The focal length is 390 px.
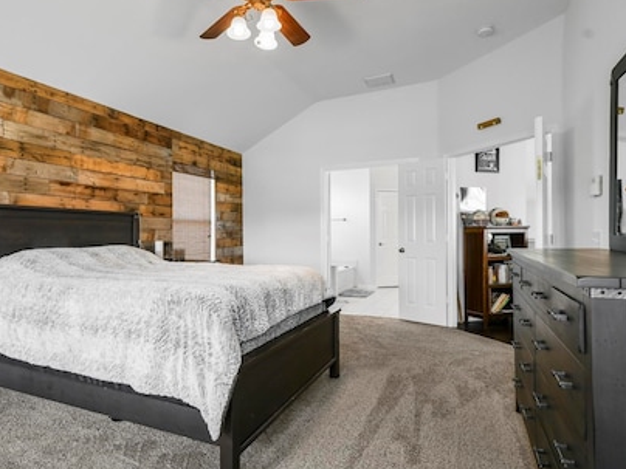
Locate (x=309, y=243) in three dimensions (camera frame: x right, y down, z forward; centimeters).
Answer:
(-10, 14, 576)

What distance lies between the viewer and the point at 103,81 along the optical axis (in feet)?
10.9

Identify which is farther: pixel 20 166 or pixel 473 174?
pixel 473 174

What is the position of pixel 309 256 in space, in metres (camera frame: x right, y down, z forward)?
(-0.10, 0.32, 5.77)

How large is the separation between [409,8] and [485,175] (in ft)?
10.7

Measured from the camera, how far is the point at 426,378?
10.0 ft

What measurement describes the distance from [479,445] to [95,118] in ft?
12.8

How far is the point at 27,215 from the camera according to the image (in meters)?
2.77

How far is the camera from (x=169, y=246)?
14.7ft

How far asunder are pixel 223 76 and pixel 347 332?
3082 millimetres

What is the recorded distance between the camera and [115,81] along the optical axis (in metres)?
3.40

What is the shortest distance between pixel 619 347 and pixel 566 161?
9.94 ft

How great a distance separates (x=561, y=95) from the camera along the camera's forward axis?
373 centimetres

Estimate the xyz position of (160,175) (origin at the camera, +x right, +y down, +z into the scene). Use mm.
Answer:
(-1777, -676, 4337)

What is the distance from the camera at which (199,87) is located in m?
4.07

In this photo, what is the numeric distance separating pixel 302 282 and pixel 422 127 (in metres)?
3.33

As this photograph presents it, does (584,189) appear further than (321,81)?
No

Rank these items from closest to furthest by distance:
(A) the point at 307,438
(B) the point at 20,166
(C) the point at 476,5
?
(A) the point at 307,438
(B) the point at 20,166
(C) the point at 476,5

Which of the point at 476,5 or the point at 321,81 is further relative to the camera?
the point at 321,81

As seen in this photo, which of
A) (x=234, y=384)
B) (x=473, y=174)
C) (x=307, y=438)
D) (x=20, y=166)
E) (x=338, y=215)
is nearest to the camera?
(x=234, y=384)

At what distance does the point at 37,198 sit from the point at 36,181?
140mm

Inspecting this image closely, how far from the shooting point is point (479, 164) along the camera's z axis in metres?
5.78

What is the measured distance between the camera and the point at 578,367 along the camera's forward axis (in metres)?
1.13
